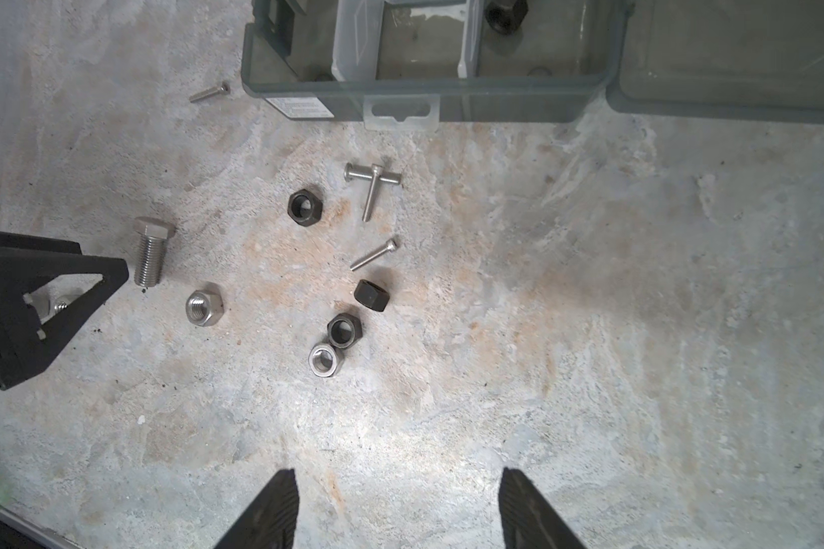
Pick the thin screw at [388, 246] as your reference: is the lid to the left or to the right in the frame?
right
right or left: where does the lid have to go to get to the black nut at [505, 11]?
left
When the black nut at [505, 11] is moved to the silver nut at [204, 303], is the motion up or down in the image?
down
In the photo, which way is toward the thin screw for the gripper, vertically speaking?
up
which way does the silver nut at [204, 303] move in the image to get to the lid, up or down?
up
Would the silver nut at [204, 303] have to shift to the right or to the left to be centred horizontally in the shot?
right
